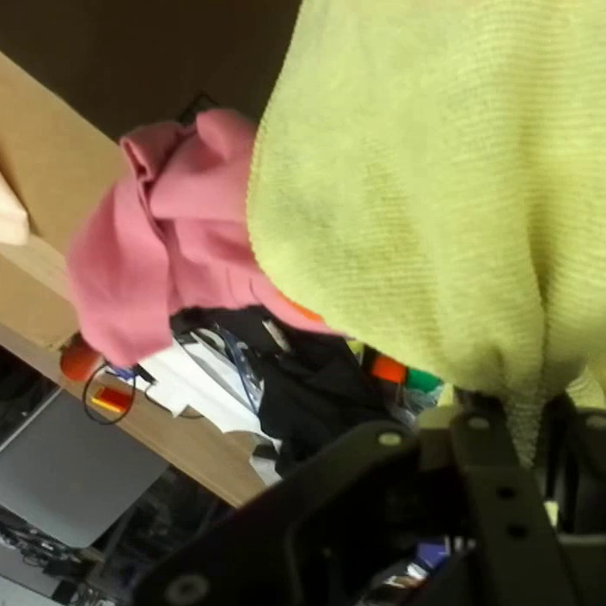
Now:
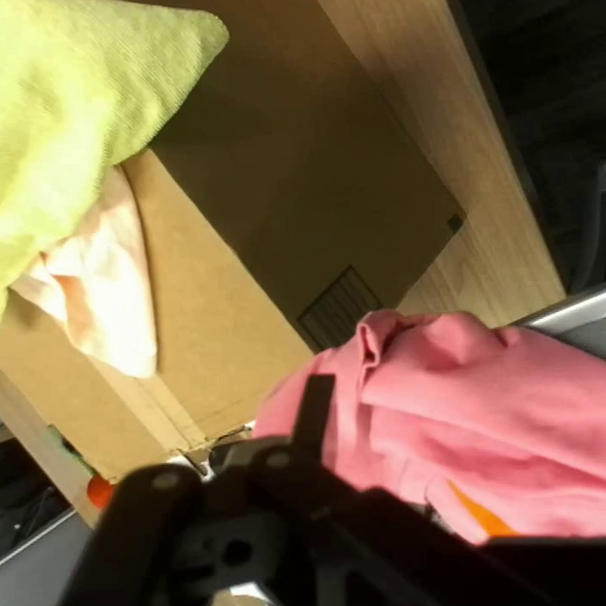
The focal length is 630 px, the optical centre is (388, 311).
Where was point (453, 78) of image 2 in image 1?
out of view
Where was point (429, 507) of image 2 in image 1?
[258, 308]
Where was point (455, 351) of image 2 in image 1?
[221, 149]
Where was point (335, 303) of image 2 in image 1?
hidden
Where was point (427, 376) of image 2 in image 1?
[193, 179]
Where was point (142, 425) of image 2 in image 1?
[53, 292]
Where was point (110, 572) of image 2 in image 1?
on the gripper
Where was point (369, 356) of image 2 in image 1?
[141, 170]
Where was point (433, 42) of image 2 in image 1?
out of view
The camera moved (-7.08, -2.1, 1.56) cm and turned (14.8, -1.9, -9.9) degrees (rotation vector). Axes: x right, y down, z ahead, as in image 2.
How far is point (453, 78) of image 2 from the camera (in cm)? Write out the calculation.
Same point in image 1: out of view, so can't triangulate
Depth ≈ 54.5 cm
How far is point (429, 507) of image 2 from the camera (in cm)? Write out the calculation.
Same point in image 1: (258, 308)
Lens distortion: small
With the camera's turn undone = (258, 308) rotated by (-14.8, 1.9, 9.9) degrees = (265, 451)
Shift in x = 265 - 429 = -164 px
Pixels from centre = 265 - 388 = -123 px
Depth = (focal length × move right - pixels from centre × move ahead) / shift = (630 × (-7.08) - (-123) × 1.56) / (-164) = (-4460.4 - (-191.88)) / (-164) = -4268.52 / (-164) = 26.0 cm
